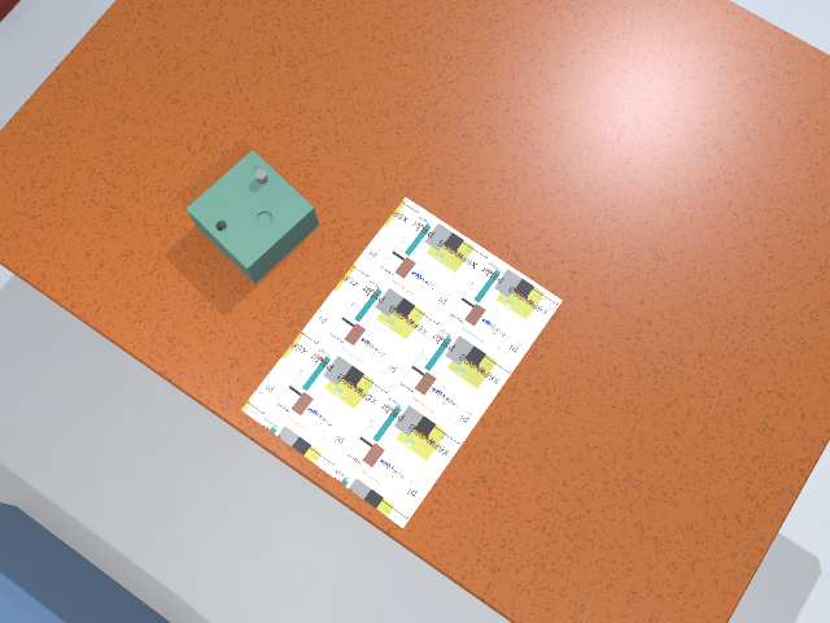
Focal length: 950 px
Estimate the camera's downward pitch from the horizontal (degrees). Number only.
73

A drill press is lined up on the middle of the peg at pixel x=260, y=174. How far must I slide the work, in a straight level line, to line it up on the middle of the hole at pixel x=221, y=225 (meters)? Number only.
0.067

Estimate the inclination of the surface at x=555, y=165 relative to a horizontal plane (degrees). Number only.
0

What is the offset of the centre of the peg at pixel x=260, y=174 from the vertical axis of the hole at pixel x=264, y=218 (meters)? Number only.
0.045

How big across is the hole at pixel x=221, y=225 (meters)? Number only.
0.012

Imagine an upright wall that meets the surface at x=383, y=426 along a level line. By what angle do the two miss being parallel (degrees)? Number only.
90

